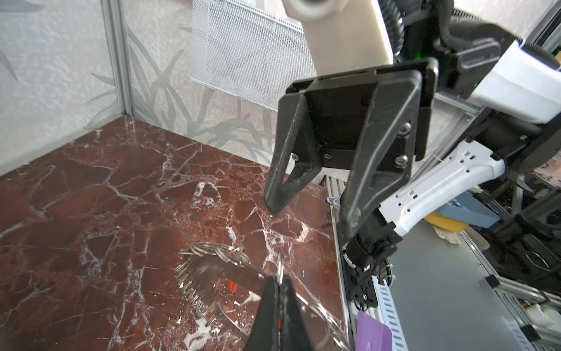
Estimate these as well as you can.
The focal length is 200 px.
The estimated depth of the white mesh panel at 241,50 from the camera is 53.9 centimeters.
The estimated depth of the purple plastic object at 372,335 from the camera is 36.3 centimeters.
